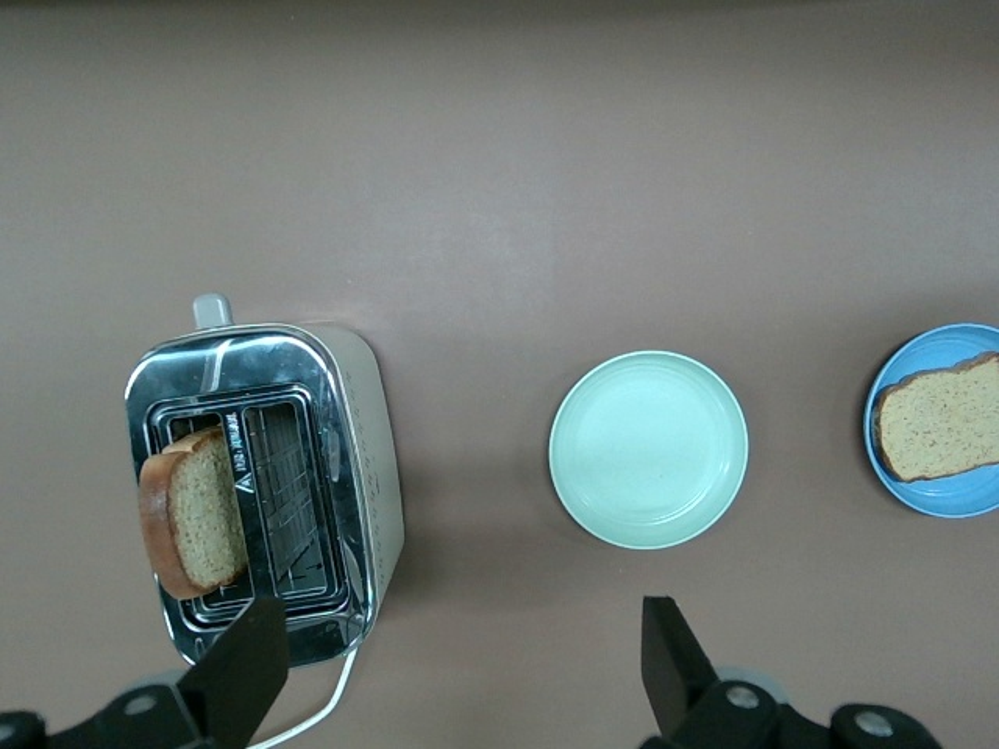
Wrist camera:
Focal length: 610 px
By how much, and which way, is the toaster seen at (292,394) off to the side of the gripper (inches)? left 5 in
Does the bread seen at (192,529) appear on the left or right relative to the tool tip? left
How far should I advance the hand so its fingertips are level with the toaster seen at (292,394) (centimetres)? 25 cm
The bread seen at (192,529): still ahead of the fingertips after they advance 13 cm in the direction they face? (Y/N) Y
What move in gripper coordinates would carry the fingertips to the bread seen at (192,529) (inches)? left 8 in / down 2 in / forward 9 in
